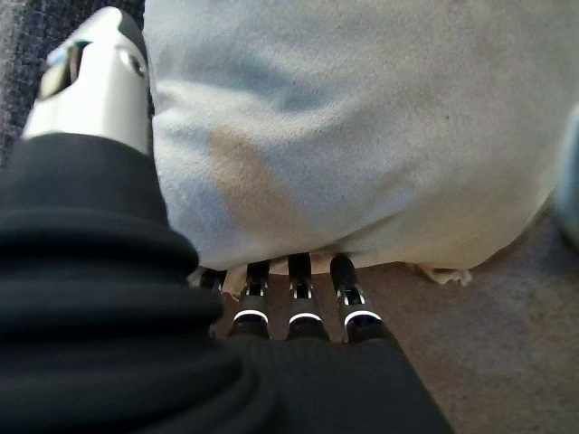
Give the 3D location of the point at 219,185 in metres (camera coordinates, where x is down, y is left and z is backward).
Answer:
(-0.006, 0.020, -0.118)

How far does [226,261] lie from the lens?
0.465 ft

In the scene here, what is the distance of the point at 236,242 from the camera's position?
134 millimetres

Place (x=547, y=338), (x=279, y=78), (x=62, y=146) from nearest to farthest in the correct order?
(x=62, y=146), (x=279, y=78), (x=547, y=338)

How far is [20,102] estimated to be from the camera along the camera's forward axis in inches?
6.69

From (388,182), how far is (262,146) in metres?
0.066

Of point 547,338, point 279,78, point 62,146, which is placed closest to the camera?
point 62,146

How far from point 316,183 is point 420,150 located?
0.180 ft

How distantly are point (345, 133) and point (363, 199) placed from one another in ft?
0.114

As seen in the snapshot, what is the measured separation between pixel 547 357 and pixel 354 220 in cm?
34.3

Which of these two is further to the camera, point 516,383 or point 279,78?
point 516,383

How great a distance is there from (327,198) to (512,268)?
0.326 meters

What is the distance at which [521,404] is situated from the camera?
31.3 centimetres

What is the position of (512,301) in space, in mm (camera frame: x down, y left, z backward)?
(117, -279, -322)

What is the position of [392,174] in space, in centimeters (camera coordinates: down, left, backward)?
(-1.2, -5.9, -13.4)

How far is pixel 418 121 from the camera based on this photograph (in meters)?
0.132

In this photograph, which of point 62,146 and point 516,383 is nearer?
point 62,146

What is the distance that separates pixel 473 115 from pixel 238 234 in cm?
13.1

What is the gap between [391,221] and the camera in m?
0.151

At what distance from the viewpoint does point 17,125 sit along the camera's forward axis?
0.561 ft

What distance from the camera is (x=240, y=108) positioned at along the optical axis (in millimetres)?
113

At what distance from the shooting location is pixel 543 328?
1.000 feet

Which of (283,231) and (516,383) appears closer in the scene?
(283,231)
